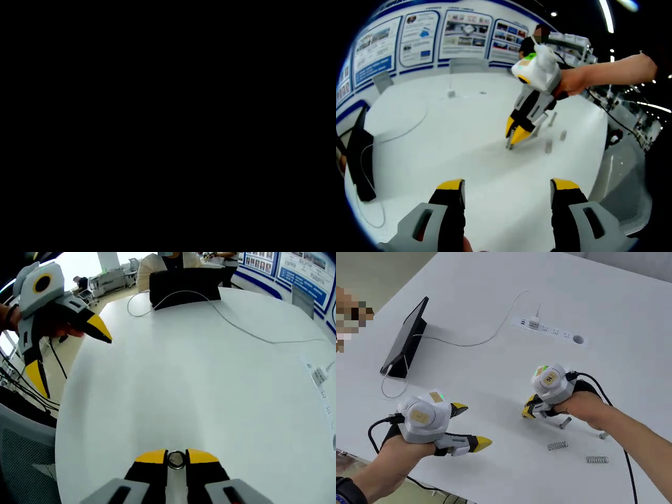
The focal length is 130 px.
### Could you estimate how far the metal pin at (175,459) is from the camera? No need to be exact. Use a full sentence.
From where the picture was taken, the metal pin at (175,459) is about 9 centimeters away.

### Given 50 centimeters, is the point at (227,341) nearer the camera than that?
Yes

### I need to know which is nearer the camera, the point at (264,343) or the point at (239,451). Use a full sentence.
For the point at (264,343) versus the point at (239,451), closer to the camera is the point at (239,451).

### Looking at this photo, what's the depth of the point at (229,418)? No need to be exact. Use a full sentence.
In camera coordinates, the point at (229,418) has a depth of 15 centimeters.

### What's the depth of the point at (273,395) in this frame? No need to be exact. Use a full sentence.
The z-distance from the camera to the point at (273,395) is 16 centimeters.

